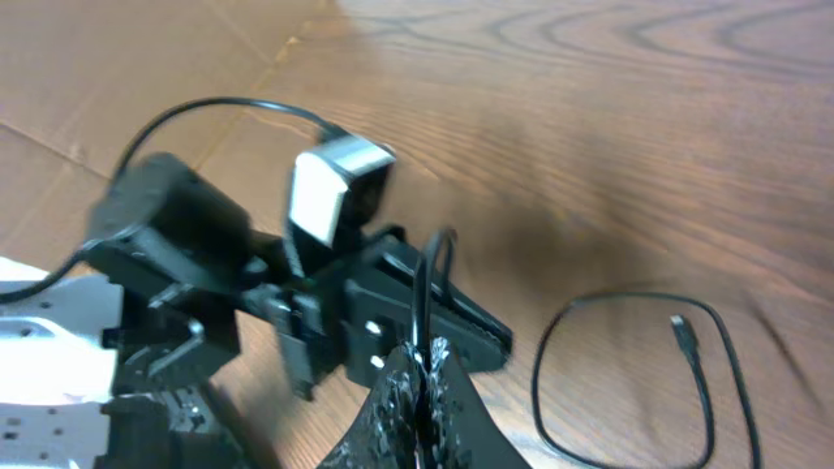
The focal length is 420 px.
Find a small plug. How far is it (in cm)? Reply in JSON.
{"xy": [682, 326], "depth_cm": 32.8}
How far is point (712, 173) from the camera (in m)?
0.369
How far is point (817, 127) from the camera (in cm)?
34.5
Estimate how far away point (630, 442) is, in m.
0.311
